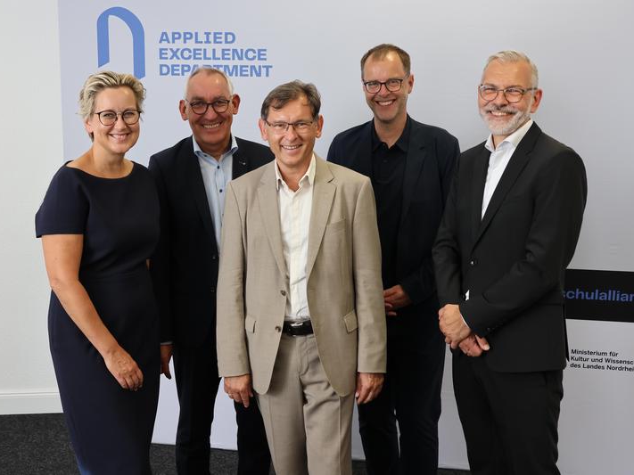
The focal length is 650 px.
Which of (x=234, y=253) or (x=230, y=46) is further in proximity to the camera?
(x=230, y=46)

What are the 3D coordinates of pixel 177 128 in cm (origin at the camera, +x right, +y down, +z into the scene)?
(-82, -64, 381)

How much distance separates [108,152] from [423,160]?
1317mm

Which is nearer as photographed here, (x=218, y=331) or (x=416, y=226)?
(x=218, y=331)

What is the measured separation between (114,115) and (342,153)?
1116mm

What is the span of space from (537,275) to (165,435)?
107 inches

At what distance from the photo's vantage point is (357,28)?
3.51m

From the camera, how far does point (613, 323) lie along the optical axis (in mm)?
3428

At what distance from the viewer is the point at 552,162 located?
2.23 metres

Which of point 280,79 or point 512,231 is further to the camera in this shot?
point 280,79

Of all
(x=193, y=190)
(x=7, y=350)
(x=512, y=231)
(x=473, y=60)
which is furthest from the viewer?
(x=7, y=350)

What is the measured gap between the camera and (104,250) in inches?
87.8

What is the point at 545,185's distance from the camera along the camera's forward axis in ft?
7.31

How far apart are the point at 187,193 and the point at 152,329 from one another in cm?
60

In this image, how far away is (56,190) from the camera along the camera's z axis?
7.14 ft

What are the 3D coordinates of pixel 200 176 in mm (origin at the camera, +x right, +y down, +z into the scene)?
(-494, -257, 2732)

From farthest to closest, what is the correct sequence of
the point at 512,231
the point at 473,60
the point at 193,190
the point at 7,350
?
1. the point at 7,350
2. the point at 473,60
3. the point at 193,190
4. the point at 512,231

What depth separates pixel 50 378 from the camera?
4491 mm

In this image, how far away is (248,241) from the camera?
90.7 inches

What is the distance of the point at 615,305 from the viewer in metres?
3.41

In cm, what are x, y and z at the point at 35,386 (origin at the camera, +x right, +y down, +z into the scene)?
(-196, 104, 448)

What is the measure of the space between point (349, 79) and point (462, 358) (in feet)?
5.74

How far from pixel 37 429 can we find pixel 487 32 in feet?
11.9
